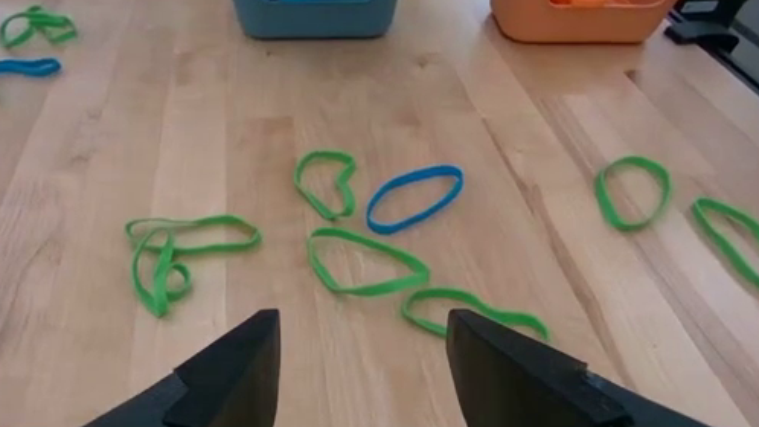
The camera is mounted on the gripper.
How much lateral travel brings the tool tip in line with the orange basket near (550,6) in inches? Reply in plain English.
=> Maybe 7.0 in to the right.
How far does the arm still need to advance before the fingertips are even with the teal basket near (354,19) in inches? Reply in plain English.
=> 14.4 in or so.
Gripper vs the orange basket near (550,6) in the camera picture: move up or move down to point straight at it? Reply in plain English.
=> Shift up.
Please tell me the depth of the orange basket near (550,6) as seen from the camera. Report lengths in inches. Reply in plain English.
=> 15.9 in, roughly.
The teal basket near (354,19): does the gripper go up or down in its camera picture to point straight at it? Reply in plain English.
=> Shift up, then it points at the teal basket near (354,19).
